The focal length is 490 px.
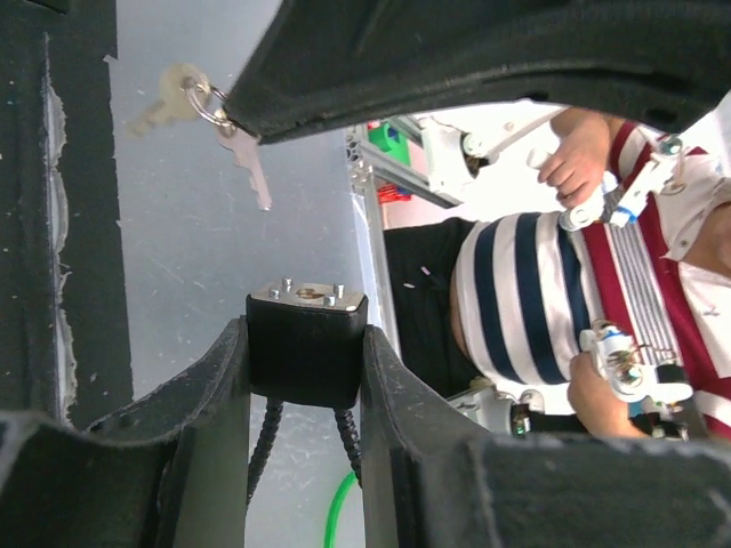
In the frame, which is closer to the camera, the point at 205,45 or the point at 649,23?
the point at 649,23

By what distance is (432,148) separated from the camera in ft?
3.178

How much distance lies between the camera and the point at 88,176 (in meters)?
0.367

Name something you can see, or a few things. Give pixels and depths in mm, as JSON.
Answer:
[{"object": "padlock", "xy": [306, 325], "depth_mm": 132}]

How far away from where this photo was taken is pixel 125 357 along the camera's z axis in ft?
1.200

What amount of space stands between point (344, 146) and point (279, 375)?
644 millimetres

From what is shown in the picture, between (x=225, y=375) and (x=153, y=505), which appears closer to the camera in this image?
(x=153, y=505)

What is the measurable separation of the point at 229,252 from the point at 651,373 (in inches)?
27.25

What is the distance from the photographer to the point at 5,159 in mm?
321

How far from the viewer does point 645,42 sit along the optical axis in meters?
0.106

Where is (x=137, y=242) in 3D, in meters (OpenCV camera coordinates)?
(-0.189, -0.026, 0.396)

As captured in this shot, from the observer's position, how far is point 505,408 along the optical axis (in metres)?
0.910

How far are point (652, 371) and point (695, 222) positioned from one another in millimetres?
254

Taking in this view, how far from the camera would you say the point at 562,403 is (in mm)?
976

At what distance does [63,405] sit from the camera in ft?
1.051

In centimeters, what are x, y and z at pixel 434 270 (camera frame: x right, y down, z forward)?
(14.0, -0.8, 102.6)

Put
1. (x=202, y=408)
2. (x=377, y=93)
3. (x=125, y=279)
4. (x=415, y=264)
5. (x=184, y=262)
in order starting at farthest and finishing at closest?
(x=415, y=264)
(x=184, y=262)
(x=125, y=279)
(x=377, y=93)
(x=202, y=408)

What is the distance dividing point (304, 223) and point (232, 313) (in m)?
0.178
